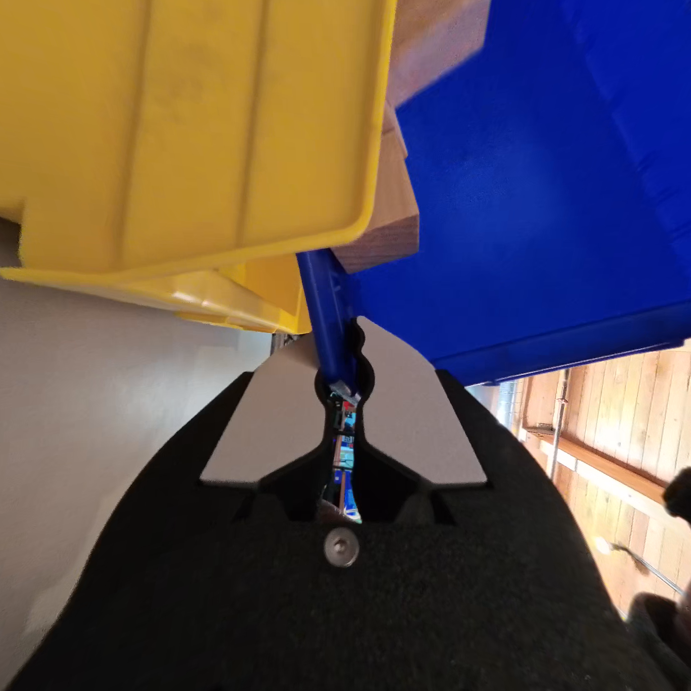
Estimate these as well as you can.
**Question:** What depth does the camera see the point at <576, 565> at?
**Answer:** 5.0 centimetres

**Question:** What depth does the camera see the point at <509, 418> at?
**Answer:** 346.1 centimetres

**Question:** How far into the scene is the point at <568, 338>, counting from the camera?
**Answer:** 13.8 centimetres

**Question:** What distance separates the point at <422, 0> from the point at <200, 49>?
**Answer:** 10.4 centimetres

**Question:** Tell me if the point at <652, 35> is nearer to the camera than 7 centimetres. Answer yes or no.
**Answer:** No

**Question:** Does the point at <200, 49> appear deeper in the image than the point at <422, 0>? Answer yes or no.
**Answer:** No

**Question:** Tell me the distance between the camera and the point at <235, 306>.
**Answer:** 12.5 centimetres

